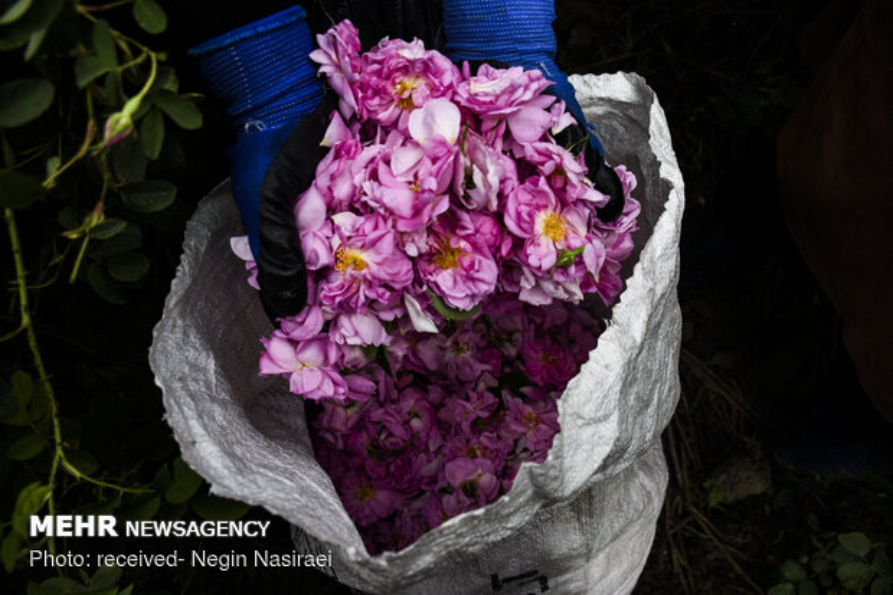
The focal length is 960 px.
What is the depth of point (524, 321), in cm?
99.0
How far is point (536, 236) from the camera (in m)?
0.707
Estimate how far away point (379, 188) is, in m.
0.676
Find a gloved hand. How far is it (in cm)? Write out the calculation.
Pixel: (270, 141)
Edge pixels: (261, 20), (281, 314)
Span in the image = sqrt((281 - 261)^2 + (314 - 20)^2) = 295 px
Real span: about 22.5 cm
Depth = focal length * real span / span in the image = 960 * 22.5 / 295 = 73.2 cm
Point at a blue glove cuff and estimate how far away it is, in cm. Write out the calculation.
Pixel: (262, 71)
Edge pixels: (218, 97), (311, 42)
Span in the image = sqrt((311 - 218)^2 + (97 - 42)^2) = 108 px
Real span: about 8.3 cm
Depth = focal length * real span / span in the image = 960 * 8.3 / 108 = 73.8 cm
